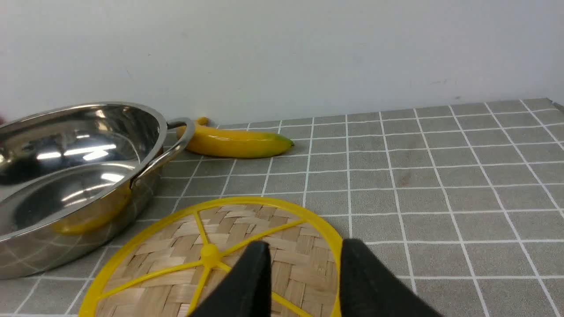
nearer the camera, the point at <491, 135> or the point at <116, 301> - the point at <116, 301>
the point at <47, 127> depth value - 51.0 cm
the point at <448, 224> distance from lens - 36.2 cm
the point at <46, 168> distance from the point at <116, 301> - 28.7 cm
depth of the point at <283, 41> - 52.8 cm
